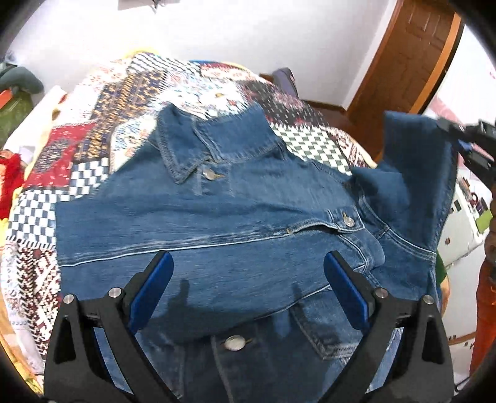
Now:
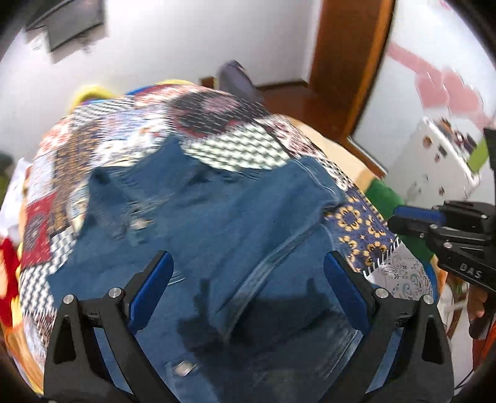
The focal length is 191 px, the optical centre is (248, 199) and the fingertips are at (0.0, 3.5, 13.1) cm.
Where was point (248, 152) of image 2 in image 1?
[314, 149]
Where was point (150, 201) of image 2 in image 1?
[224, 157]
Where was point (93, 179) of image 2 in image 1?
[166, 115]
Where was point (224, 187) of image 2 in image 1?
[297, 169]
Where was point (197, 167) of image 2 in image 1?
[277, 143]
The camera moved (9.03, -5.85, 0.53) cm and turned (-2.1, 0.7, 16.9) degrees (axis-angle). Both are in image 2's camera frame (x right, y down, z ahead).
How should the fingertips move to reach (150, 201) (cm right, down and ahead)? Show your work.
Same point in image 1: (224, 157)
Lens distortion: too large to triangulate
Depth ≈ 25.4 cm
Right of the camera ≈ -14.5 cm
Down from the camera ≈ 0.3 cm
From the fingertips = (right, down, depth) - fingertips = (-14.5, 0.3, 25.4) - (0.0, 3.5, 13.1) = (-14.5, -3.2, 12.3) cm
If I closed now, would that point be between the fingertips? no
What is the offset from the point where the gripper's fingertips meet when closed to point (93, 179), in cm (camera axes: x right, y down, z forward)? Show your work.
Same point in image 1: (166, 115)
Lens distortion: too large to triangulate
Depth ≈ 21.4 cm
Right of the camera ≈ -23.3 cm
Down from the camera ≈ -2.9 cm
From the fingertips = (right, down, depth) - fingertips = (-23.3, -2.9, 21.4) - (0.0, 3.5, 13.1) = (-23.3, -6.4, 8.3) cm
If I closed now, would that point be between the fingertips? no
